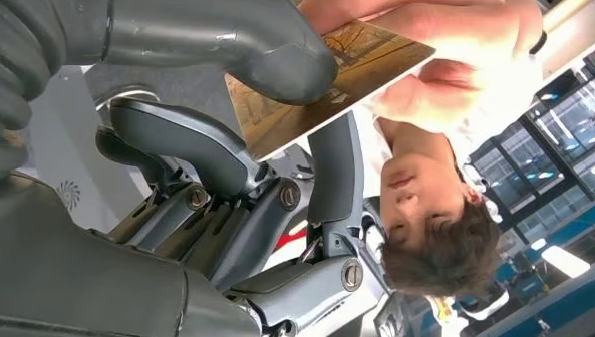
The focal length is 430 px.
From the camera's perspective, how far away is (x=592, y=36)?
225.3cm

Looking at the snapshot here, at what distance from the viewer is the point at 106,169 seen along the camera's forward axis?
143.6cm

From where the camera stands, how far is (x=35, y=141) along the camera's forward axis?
52.01 inches

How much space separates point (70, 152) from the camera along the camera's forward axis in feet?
4.522
